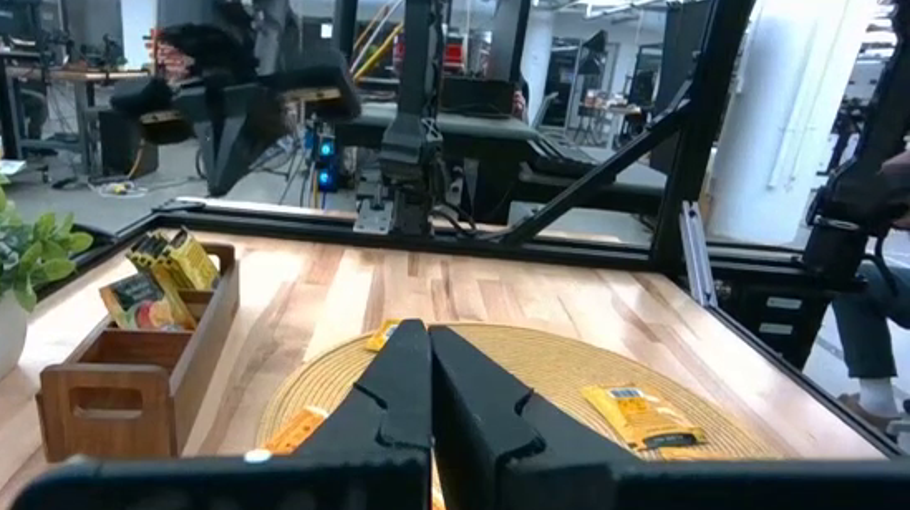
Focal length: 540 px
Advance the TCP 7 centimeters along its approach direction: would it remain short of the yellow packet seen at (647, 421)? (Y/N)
Y
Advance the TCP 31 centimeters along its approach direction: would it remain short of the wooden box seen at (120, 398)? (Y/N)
N
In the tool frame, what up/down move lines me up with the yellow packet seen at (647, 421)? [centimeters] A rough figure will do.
15 centimeters down
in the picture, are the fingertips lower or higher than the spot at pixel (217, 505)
Higher
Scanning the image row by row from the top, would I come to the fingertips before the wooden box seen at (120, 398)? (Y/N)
Y
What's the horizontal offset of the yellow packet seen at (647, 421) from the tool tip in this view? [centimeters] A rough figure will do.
14 centimeters right
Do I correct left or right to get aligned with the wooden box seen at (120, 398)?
Left
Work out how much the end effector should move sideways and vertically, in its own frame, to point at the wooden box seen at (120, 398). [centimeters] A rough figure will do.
17 centimeters left and 14 centimeters down
